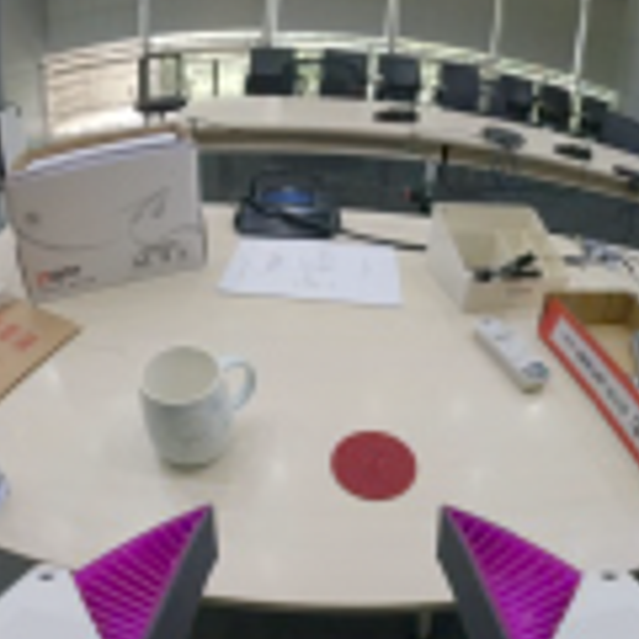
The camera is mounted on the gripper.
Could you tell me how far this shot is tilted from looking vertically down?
Approximately 55 deg.
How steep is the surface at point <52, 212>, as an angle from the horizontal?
Approximately 90 deg.
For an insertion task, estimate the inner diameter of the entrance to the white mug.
Approximately 76 mm.
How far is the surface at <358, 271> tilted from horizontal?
Approximately 1 deg.
